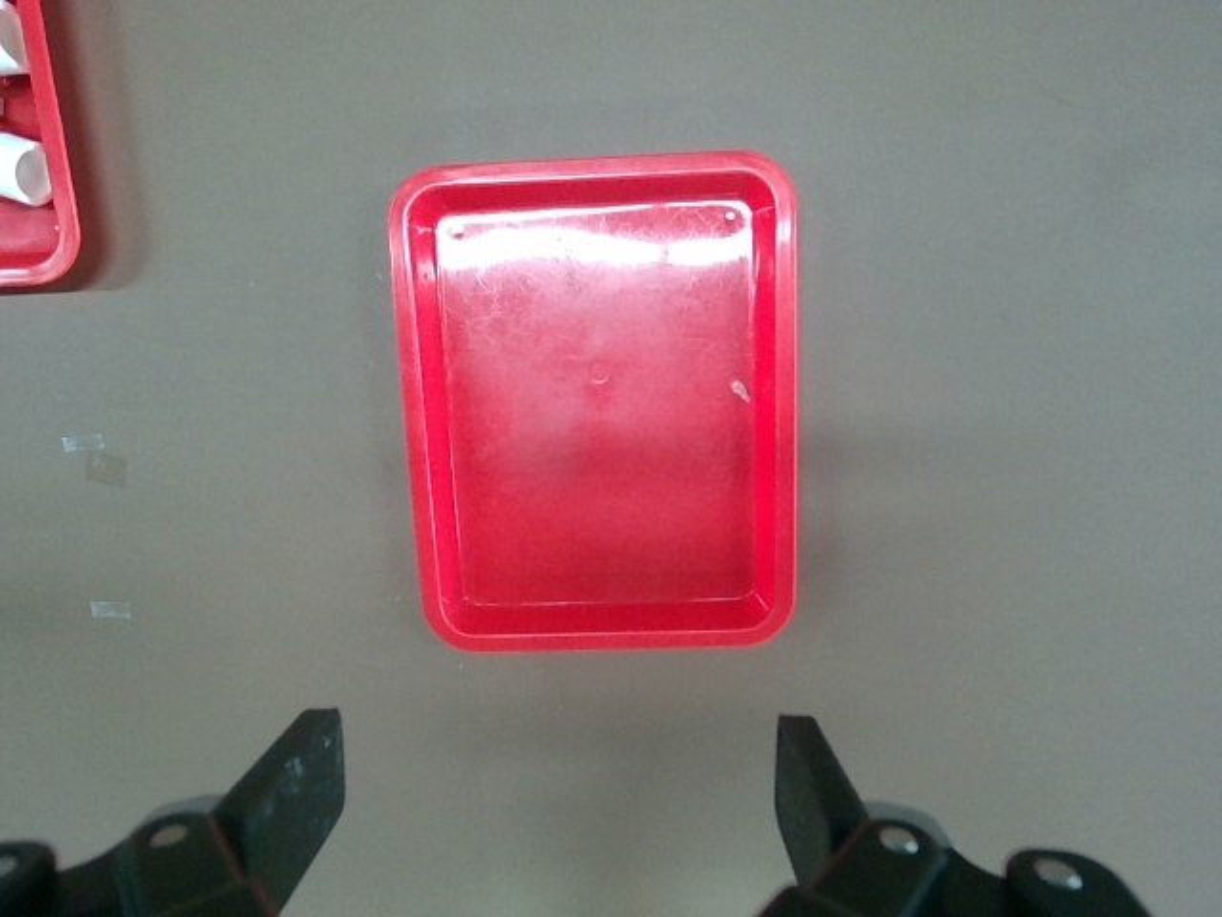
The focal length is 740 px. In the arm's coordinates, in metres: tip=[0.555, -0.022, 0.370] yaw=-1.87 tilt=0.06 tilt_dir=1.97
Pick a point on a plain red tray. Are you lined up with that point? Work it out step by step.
Plain red tray: at (596, 310)
Going straight down, the gripper lands at: (621, 463)
Offset right in the picture ≈ -0.015 m
Offset up in the picture ≈ 0.107 m
Picture right, in the arm's axes = (cos(yaw), sin(yaw)) = (cos(-1.87), sin(-1.87)) = (-0.295, -0.956)
Picture up, in the arm's axes = (-sin(yaw), cos(yaw)) = (0.956, -0.295)
Move = offset right × picture right + offset up × picture up = -0.015 × (-0.295, -0.956) + 0.107 × (0.956, -0.295) = (0.107, -0.017) m
Target = tip + move = (0.555, -0.022) + (0.107, -0.017) = (0.662, -0.039) m
Distance to move = √(0.107² + (-0.017)²) = 0.108 m
Lined up (within 0.02 m)? 0.108 ≥ 0.02, so no
